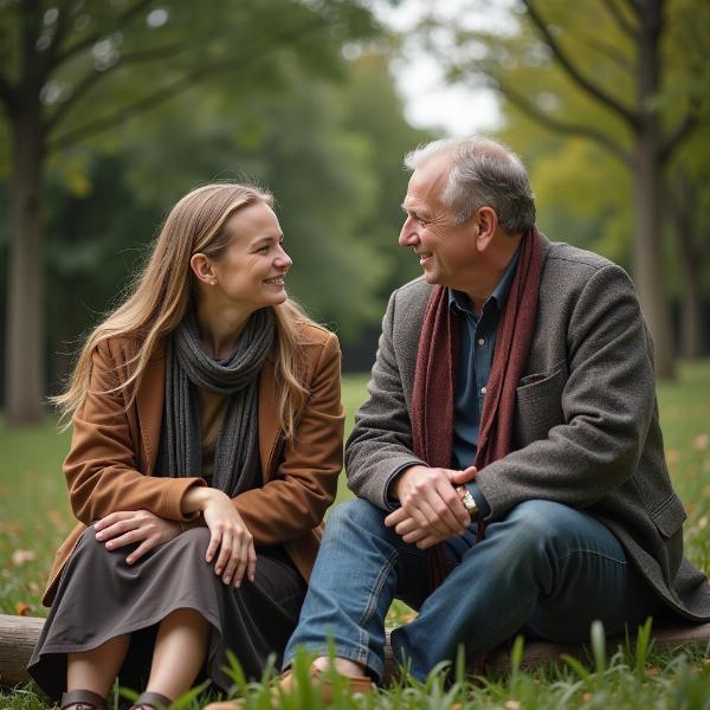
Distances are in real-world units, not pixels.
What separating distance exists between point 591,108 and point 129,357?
18.2 m

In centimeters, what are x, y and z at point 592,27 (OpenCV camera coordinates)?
(395, -544, 1755)

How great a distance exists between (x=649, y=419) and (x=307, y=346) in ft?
3.81

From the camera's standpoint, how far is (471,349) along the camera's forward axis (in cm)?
332

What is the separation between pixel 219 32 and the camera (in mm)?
15375

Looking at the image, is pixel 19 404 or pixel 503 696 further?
pixel 19 404

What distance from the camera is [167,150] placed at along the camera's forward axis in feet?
81.5

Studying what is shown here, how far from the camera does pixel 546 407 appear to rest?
10.1 feet

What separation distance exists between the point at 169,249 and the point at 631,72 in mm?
15711

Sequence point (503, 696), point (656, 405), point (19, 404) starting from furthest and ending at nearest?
point (19, 404), point (656, 405), point (503, 696)

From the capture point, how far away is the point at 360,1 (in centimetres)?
1511

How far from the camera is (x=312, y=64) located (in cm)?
1600

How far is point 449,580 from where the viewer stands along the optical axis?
2.90 meters

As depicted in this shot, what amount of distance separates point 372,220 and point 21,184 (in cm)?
2372

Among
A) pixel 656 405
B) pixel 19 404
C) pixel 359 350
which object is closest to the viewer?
pixel 656 405

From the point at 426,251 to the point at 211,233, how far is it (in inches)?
28.0

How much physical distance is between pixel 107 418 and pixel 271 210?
2.90 ft

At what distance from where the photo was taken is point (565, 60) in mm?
14273

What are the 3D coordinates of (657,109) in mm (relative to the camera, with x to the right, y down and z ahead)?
(4042, -3282, 14102)

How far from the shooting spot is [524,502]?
2885mm

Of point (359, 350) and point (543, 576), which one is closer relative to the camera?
point (543, 576)

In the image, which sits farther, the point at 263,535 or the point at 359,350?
the point at 359,350

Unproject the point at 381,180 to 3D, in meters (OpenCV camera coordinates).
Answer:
(0.99, -6.46, 39.03)
